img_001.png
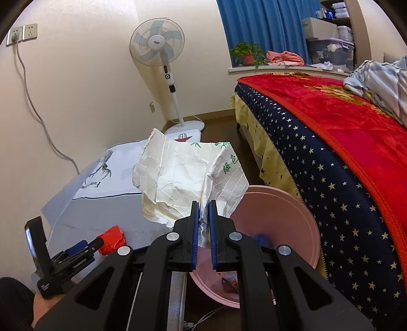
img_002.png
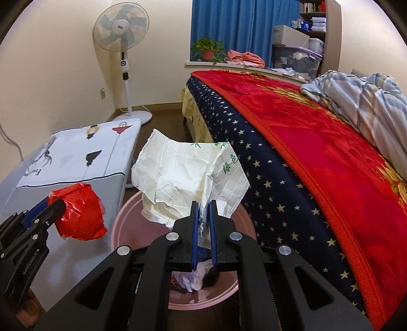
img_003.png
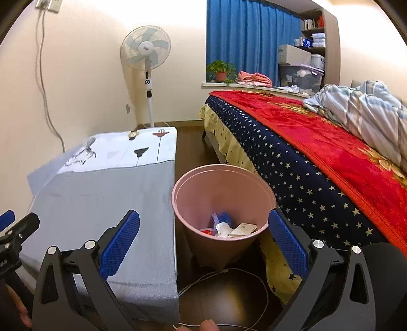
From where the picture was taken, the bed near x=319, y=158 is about 24 centimetres away.
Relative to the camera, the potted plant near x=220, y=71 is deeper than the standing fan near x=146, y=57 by 60 centimetres.
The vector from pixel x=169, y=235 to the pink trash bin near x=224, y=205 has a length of 29 centimetres.
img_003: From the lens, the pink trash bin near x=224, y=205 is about 51 centimetres away.
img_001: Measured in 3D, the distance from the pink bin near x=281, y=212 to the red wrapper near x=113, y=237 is 36 centimetres.
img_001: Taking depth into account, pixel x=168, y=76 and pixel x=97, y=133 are 84 centimetres apart.
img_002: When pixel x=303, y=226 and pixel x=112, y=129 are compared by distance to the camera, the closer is pixel x=303, y=226.
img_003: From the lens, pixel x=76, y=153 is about 54 centimetres away.
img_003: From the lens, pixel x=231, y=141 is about 60 centimetres away.
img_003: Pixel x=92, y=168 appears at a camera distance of 44 centimetres.
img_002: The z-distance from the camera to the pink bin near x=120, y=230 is 24 centimetres.
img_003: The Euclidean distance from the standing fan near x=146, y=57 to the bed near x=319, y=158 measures 143 centimetres.
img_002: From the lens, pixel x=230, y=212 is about 14 centimetres away.
